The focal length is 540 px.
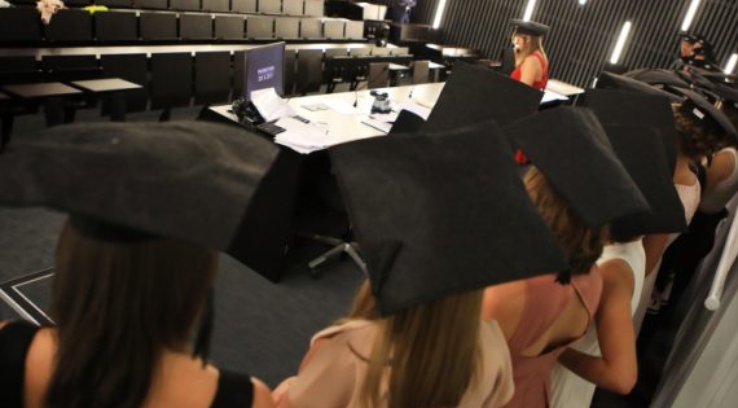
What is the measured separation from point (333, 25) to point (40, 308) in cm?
746

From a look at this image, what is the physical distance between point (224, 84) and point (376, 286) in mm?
5670

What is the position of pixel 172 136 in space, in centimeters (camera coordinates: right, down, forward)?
(-27, -9, 72)

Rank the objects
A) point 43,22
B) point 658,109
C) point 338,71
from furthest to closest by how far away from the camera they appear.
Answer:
point 338,71, point 43,22, point 658,109

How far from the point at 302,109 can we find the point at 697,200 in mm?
2826

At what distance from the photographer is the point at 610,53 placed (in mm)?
10565

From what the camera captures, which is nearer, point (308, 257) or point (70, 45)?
point (308, 257)

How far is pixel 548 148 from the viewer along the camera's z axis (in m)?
1.36

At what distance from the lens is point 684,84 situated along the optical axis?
3.36 m

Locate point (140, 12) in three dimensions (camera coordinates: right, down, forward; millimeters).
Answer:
(-2725, -2284, 6366)

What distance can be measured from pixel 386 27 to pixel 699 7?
218 inches

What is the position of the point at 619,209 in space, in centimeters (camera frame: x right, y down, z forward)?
(58, 1, 127)

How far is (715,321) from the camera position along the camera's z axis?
2.15 meters

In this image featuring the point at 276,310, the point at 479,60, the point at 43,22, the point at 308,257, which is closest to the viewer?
the point at 276,310

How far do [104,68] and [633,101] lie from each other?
4589 mm

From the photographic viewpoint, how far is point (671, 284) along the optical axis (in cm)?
359

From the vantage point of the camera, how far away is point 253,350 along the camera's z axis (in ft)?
9.74

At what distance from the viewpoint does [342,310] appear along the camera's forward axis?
140 inches

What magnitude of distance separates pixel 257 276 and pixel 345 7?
906 centimetres

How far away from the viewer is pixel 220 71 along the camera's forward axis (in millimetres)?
6041

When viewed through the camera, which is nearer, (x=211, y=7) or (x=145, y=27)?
(x=145, y=27)

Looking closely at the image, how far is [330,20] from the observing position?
29.3 ft

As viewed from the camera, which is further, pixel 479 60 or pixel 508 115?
pixel 479 60
